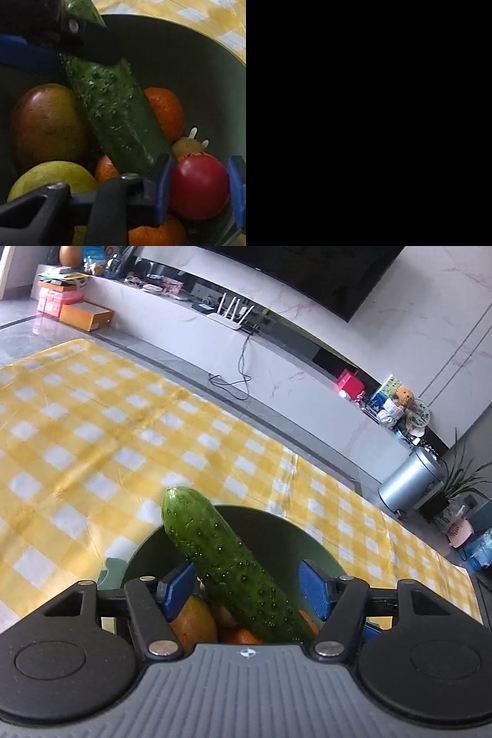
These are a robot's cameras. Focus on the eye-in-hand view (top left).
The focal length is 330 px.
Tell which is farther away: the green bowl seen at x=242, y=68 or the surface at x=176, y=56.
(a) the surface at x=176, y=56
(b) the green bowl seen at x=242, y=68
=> a
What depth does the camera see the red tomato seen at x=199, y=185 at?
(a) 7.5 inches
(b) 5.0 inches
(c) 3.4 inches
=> a
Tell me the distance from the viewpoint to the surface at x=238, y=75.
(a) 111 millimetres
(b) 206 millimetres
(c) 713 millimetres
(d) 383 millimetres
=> b
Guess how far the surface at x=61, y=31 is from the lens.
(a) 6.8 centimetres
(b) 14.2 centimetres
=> b
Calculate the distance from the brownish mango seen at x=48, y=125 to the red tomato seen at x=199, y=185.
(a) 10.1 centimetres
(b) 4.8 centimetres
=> a
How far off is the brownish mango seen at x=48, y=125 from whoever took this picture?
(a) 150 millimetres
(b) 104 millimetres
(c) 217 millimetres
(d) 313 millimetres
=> c
